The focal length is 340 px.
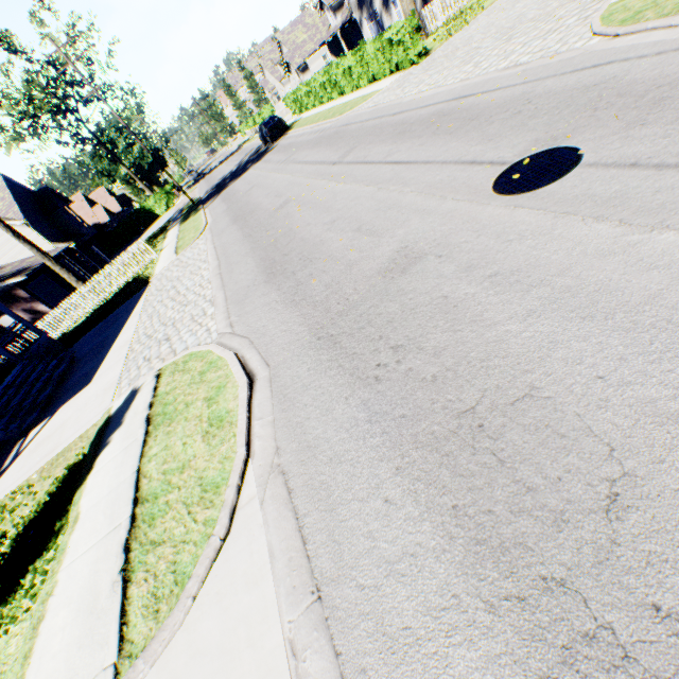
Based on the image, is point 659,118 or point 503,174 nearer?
point 659,118

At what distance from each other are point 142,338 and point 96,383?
173cm

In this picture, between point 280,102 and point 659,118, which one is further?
point 280,102

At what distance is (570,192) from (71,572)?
785 centimetres

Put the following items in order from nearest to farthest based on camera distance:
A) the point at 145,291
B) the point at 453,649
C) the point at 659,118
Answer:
the point at 453,649 < the point at 659,118 < the point at 145,291

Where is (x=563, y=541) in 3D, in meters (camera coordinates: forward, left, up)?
(2.05, -1.36, -1.22)

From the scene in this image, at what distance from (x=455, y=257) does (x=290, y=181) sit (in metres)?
11.3

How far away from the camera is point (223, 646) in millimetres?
2713

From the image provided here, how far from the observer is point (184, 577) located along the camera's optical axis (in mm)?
3305

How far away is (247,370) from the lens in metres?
5.53

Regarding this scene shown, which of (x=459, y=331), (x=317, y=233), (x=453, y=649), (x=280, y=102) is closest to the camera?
(x=453, y=649)

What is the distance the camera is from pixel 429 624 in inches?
84.0

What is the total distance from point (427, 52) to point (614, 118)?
16735 millimetres

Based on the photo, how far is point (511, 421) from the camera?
8.85 ft

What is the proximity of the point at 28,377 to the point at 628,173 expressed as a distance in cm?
1800

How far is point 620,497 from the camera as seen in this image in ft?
6.73

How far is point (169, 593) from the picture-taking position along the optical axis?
328cm

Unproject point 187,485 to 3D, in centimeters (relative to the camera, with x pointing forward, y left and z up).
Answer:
(423, 190, -182)

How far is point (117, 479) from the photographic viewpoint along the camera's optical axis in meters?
5.27

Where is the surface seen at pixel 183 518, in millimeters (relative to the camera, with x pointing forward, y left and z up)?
(3873, 1785, -2039)

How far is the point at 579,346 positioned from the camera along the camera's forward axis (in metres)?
2.81

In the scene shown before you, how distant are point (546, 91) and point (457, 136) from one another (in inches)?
65.7

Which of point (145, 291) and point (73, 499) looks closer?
point (73, 499)
